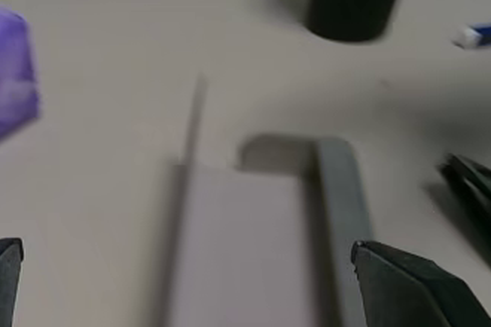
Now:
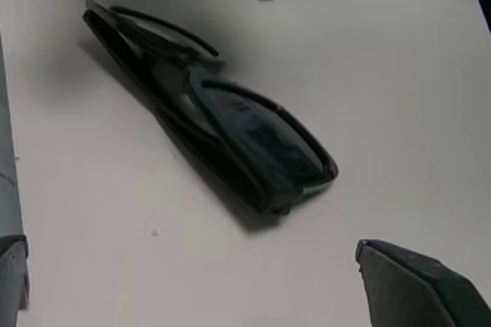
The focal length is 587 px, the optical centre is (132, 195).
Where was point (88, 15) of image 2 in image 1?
[446, 170]
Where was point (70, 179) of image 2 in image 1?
out of view
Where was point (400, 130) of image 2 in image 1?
out of view
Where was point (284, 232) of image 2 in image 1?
out of view
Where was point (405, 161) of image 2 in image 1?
out of view
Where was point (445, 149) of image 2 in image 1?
out of view
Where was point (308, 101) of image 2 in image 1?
out of view
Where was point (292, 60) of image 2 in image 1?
out of view
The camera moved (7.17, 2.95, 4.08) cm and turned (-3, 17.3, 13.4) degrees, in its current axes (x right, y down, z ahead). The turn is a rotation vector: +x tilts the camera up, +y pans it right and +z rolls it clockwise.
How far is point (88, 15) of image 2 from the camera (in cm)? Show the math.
In image 1: (446, 170)
Lens distortion: small
Without the rotation = (446, 170) rotated by (3, -17.3, -13.4) degrees = (231, 97)
Shift in x = 231 - 88 = 143 px
Pixels from centre = 231 - 132 = 99 px
Depth = (focal length * move right - pixels from centre * move ahead) / shift = (587 * 7.17 - 99 * 4.08) / 143 = (4208.79 - 403.92) / 143 = 3804.87 / 143 = 26.6 cm
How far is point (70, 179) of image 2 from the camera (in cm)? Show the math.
In image 1: out of view, so can't triangulate
Depth ~ 20.7 cm
